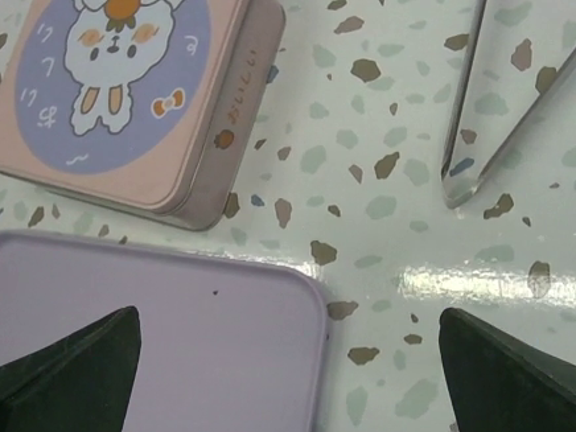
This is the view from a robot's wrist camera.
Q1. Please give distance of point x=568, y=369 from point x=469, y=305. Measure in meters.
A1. approx 0.205 m

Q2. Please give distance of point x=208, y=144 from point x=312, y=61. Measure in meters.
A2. approx 0.101 m

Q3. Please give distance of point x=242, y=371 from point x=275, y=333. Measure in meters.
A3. approx 0.033 m

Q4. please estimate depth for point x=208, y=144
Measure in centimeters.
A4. Approximately 33.5 cm.

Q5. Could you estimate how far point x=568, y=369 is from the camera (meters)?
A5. It's about 0.098 m away.

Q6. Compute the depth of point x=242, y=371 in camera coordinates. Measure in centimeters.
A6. Close to 32.9 cm.

